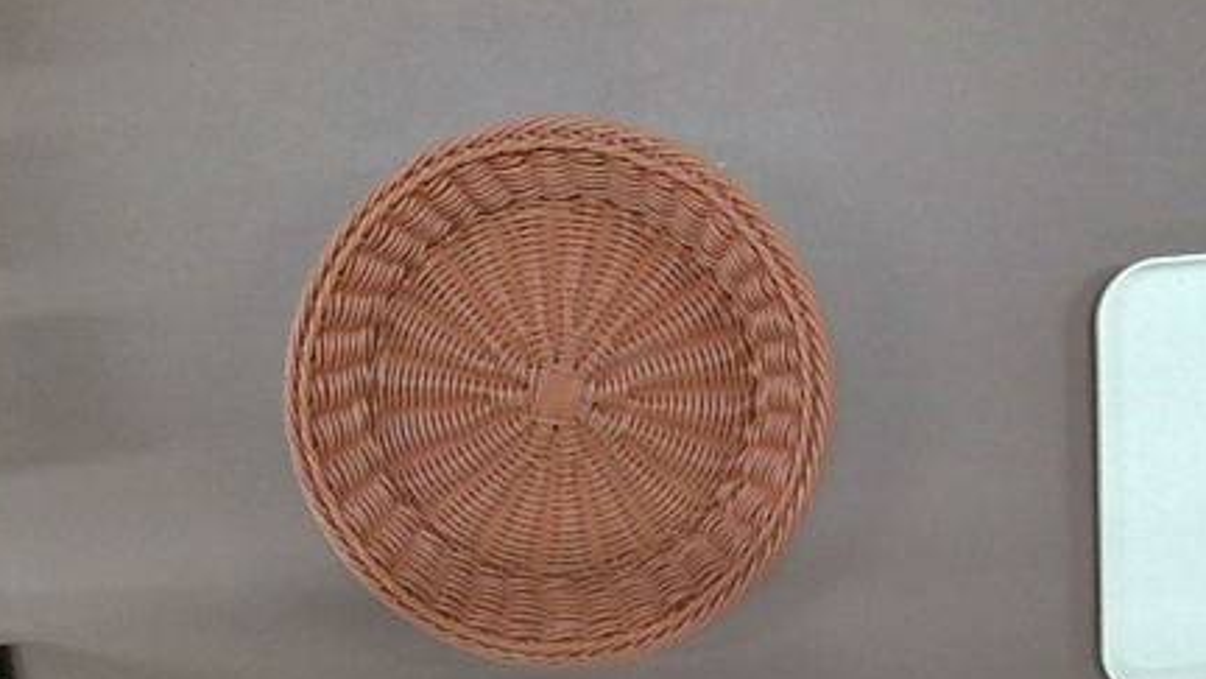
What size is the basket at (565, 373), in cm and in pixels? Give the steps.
Physical size ≈ 29.2 cm
Edge pixels: (436, 635), (680, 148)
Size in pixels = √((680 - 436)² + (635 - 148)²) = 545 px
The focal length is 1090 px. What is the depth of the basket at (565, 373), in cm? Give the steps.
Depth = focal length × physical size / size in pixels = 1090 × 29.2 / 545 = 58.4 cm
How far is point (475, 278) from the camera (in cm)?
61.0
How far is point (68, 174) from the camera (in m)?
0.616
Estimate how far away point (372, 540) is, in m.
0.604
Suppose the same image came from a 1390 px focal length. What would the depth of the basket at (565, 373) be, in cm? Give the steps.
Depth = focal length × physical size / size in pixels = 1390 × 29.2 / 545 = 74.5 cm
